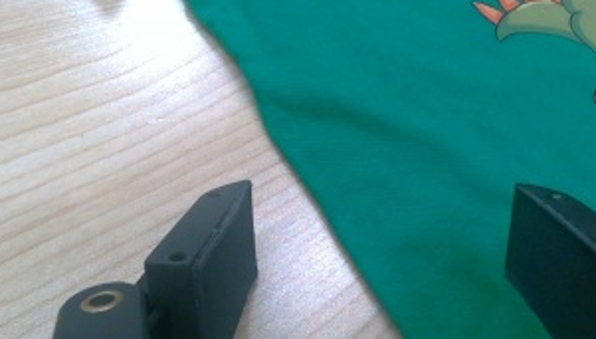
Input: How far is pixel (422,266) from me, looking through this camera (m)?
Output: 0.11 m.
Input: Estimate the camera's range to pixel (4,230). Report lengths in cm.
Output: 11 cm.
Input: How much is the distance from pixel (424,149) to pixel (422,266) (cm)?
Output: 4 cm.
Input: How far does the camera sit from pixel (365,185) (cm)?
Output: 12 cm.
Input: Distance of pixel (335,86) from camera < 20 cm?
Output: Yes.
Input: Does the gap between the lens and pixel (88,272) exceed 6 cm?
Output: Yes.
